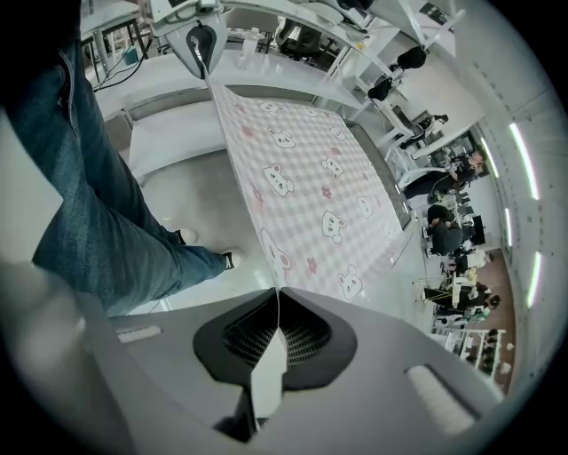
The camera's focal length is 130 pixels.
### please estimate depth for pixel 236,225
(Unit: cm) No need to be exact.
91

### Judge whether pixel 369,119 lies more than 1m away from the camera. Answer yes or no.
yes

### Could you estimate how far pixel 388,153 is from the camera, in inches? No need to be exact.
40

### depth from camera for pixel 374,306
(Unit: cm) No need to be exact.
113

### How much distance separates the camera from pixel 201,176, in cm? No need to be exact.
90

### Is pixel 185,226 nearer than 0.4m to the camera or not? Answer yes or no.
no

